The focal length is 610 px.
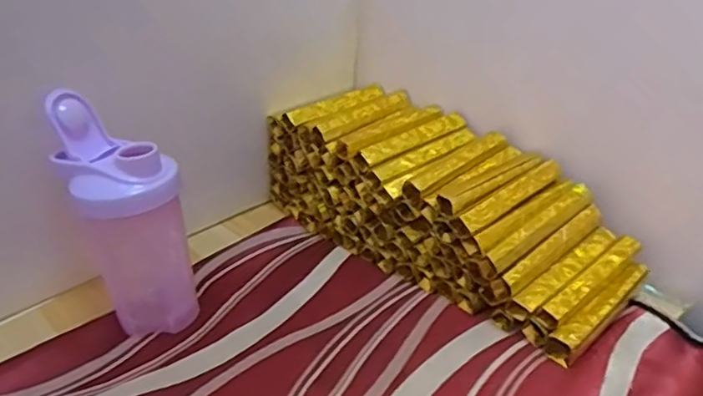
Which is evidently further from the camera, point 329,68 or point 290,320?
point 329,68

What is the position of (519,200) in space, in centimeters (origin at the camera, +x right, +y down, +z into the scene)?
(15.3, 0.3, 55.4)

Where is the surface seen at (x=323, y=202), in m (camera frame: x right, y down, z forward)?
(-0.030, 0.005, 0.661)

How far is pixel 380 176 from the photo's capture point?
59.4cm

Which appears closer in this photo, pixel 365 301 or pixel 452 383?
pixel 452 383

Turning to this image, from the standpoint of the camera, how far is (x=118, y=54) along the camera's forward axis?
1.563 feet

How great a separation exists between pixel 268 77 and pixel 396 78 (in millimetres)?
185

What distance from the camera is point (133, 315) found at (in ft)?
1.836

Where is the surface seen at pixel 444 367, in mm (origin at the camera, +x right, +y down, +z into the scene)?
(76, 137, 495)

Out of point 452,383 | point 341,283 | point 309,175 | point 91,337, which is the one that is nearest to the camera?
point 452,383

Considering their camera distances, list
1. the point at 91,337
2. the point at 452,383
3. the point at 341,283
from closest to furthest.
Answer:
1. the point at 452,383
2. the point at 91,337
3. the point at 341,283

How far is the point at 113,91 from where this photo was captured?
1.725 ft

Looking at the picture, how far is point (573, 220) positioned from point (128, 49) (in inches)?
16.02

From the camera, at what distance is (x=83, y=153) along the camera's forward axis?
20.05 inches

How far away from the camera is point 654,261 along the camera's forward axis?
2.041 feet

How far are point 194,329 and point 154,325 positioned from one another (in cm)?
3.7

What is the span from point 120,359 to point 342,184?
0.271 meters

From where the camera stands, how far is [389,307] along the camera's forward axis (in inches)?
22.25

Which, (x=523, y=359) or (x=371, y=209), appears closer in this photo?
(x=523, y=359)

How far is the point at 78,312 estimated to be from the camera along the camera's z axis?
619 mm

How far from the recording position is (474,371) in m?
0.491

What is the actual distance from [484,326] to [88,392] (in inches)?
13.14

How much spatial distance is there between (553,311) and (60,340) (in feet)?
1.394
